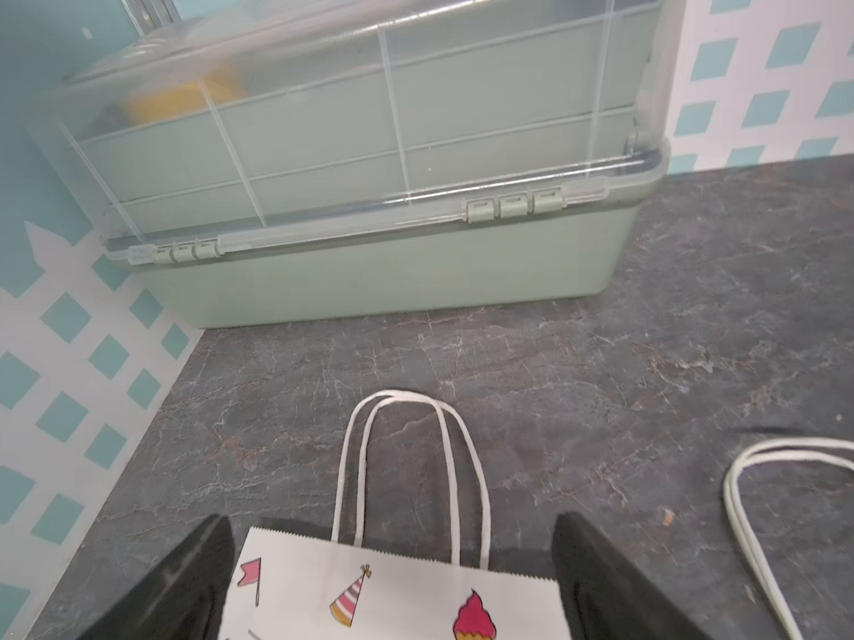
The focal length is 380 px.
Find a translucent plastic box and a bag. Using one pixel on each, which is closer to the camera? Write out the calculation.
Translucent plastic box: at (314, 129), depth: about 23.3 cm
Bag: at (329, 607), depth: about 20.3 cm
Comparison: 20.3 < 23.3
Answer: bag
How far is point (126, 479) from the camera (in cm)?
29.8
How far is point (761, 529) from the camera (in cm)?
19.3
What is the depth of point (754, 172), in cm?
36.8
